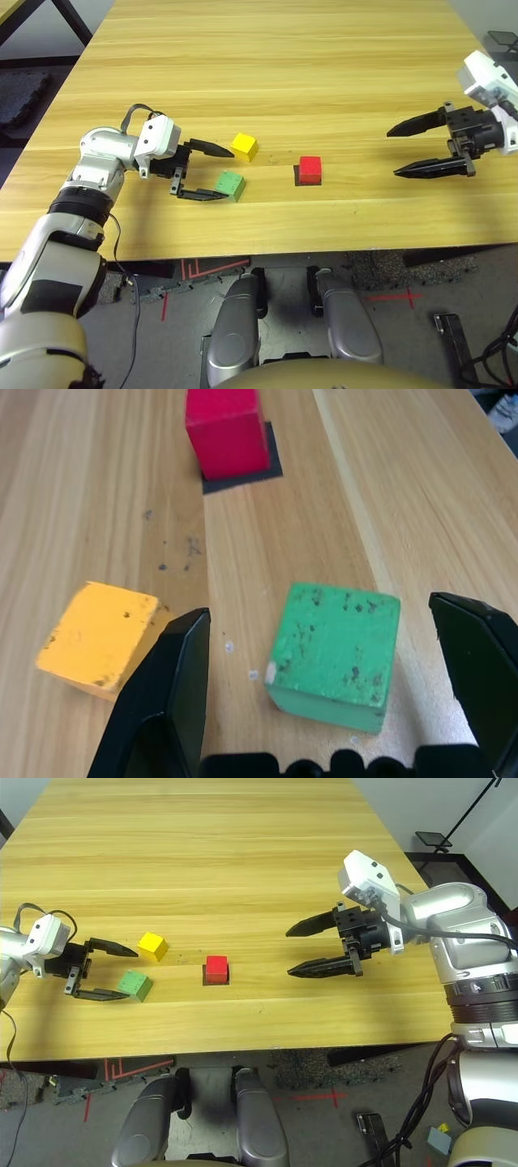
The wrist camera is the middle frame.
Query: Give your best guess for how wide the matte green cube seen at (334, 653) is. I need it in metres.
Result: 0.039 metres
